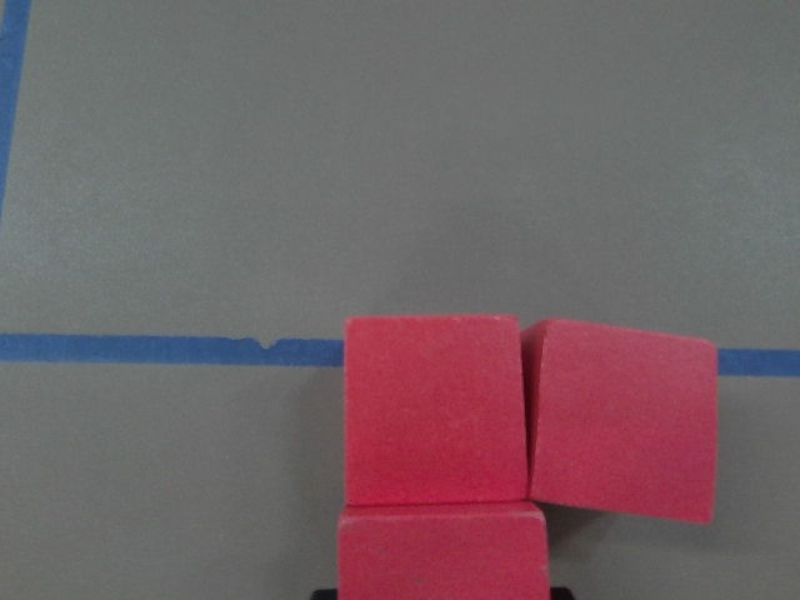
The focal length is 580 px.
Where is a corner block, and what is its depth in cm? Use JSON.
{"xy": [434, 405], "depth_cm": 16.1}
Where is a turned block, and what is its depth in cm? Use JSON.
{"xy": [621, 419], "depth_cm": 16.2}
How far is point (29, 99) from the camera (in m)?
0.219
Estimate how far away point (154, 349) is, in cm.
20.6
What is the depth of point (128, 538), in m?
0.195
